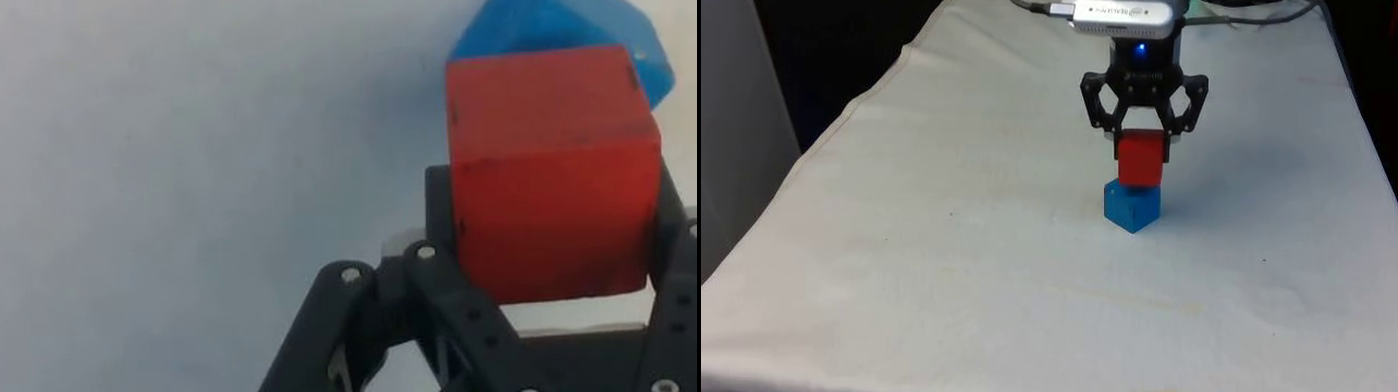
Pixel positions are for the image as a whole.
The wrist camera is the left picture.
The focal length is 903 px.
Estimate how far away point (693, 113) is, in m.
0.336
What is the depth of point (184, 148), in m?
0.344
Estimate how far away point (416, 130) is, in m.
0.339
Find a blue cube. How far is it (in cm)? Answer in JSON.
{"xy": [569, 21], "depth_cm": 26.3}
